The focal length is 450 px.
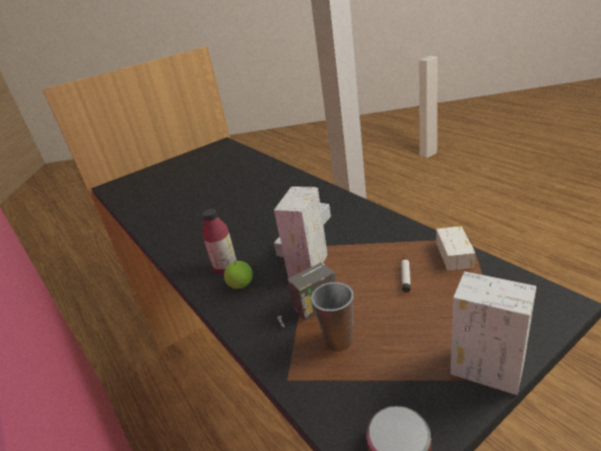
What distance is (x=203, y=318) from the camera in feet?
3.009

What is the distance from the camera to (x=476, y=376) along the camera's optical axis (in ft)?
2.238

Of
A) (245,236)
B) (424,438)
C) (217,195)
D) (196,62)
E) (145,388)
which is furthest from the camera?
(145,388)

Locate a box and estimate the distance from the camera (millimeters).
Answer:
(490, 330), 622 millimeters

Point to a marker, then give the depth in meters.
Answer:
(405, 274), 0.903 meters

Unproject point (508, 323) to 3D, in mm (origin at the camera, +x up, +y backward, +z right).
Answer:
(-132, -600, 279)

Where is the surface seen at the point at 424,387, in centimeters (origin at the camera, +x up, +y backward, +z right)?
(-25.2, -69.8, 19.3)

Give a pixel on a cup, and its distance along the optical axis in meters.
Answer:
(336, 319), 0.733 meters

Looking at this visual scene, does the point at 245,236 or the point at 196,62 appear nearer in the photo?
the point at 245,236

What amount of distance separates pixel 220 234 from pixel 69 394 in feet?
1.336

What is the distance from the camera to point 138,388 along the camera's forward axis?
1.826 m

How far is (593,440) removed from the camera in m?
1.372

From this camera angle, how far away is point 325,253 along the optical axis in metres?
1.015

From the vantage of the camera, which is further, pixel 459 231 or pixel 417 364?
pixel 459 231

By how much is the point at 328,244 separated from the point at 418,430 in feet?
1.720

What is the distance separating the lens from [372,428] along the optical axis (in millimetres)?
617

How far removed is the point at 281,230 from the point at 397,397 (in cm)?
38.3

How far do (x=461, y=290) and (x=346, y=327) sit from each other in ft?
0.682

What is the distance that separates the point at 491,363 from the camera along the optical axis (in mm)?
652

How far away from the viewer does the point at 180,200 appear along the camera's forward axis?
1.381 metres
